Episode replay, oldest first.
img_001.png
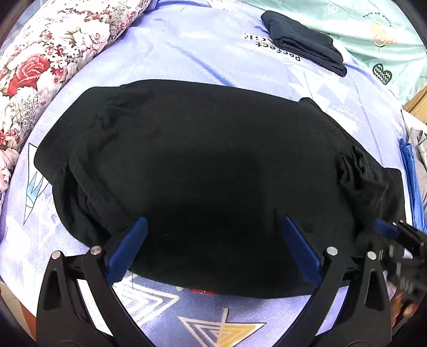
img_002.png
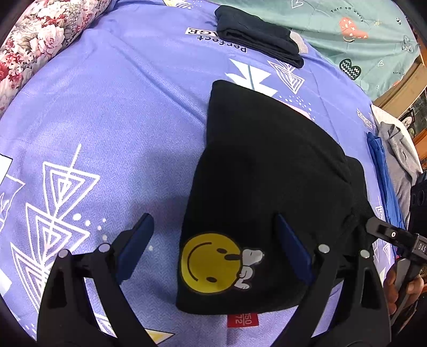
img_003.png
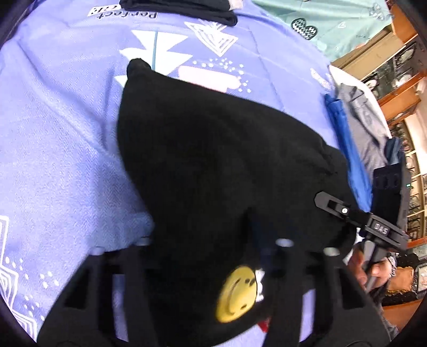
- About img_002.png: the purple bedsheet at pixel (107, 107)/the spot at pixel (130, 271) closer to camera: the spot at pixel (130, 271)
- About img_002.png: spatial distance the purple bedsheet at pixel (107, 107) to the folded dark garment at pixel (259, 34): 31.5 cm
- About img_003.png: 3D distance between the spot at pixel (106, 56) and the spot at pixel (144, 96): 10.0 cm
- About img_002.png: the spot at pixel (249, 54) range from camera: 26.2 cm
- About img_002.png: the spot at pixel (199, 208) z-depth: 10.8 cm
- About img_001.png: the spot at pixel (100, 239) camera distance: 9.6 cm
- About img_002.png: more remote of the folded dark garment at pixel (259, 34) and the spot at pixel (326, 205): the folded dark garment at pixel (259, 34)
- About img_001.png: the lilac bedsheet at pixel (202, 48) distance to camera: 22.8 cm
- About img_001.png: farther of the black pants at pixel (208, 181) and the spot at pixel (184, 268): the black pants at pixel (208, 181)
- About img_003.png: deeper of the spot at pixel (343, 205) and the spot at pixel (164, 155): the spot at pixel (343, 205)
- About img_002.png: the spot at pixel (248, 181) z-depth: 11.4 cm
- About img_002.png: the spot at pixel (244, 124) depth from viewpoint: 13.1 cm
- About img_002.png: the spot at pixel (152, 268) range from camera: 10.4 cm
